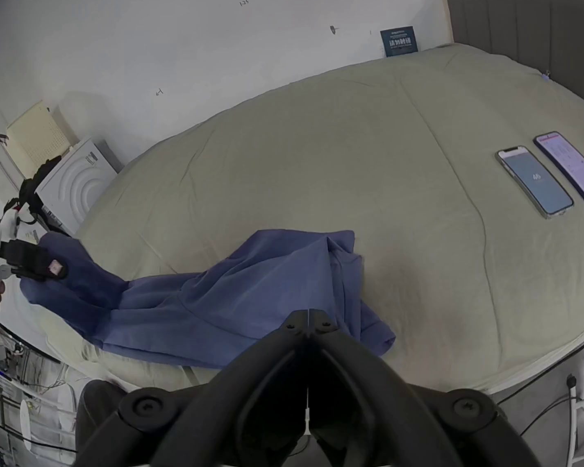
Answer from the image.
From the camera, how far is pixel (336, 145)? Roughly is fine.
About 0.42 meters.

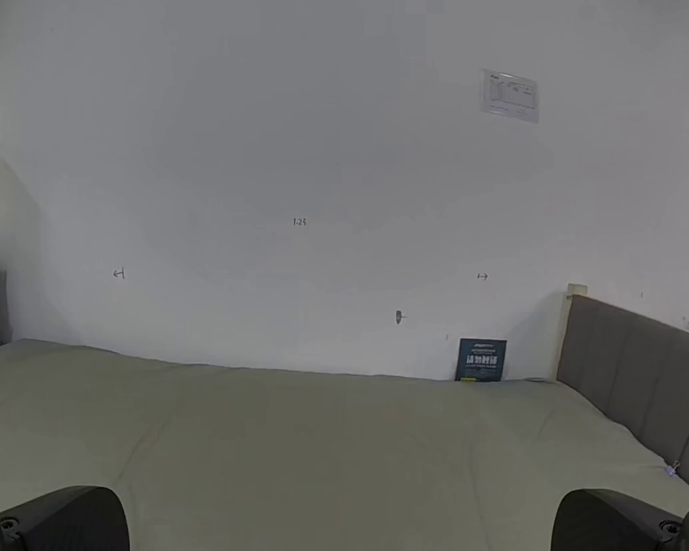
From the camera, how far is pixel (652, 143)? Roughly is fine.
About 1.16 meters.

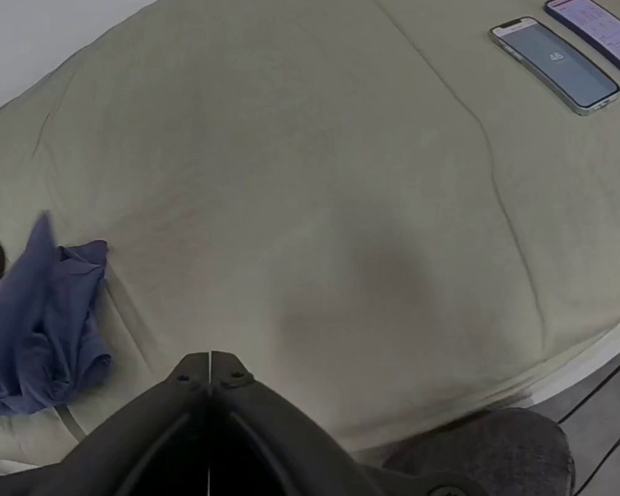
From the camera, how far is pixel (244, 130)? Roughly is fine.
About 0.33 meters.

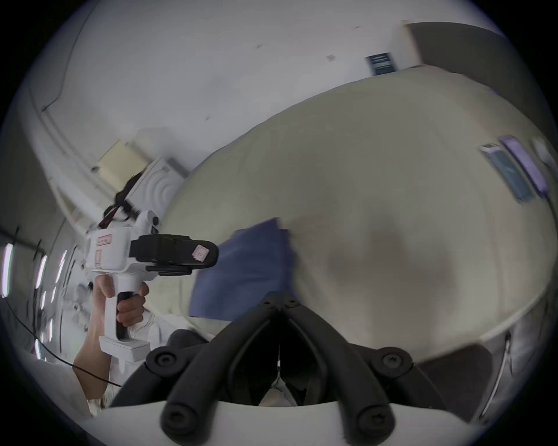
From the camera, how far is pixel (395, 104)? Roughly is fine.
About 0.33 meters.

